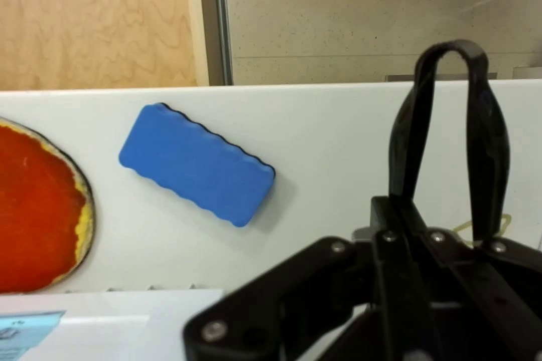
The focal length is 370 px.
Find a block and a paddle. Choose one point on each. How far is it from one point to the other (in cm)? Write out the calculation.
Block: pixel (197, 163), depth ≈ 27.4 cm
Paddle: pixel (37, 210), depth ≈ 28.9 cm
Difference across the image ≈ 13.6 cm
Depth difference = 28.9 - 27.4 = 1.5 cm
Total distance = sqrt(difference across the image^2 + depth difference^2) = sqrt(13.6^2 + 1.5^2) = 13.7 cm
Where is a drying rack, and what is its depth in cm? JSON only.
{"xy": [145, 336], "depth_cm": 23.2}
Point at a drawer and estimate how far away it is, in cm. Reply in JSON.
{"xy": [101, 44], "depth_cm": 41.7}
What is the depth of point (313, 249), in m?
0.119
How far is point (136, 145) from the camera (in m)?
0.266
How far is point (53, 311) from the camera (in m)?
0.259
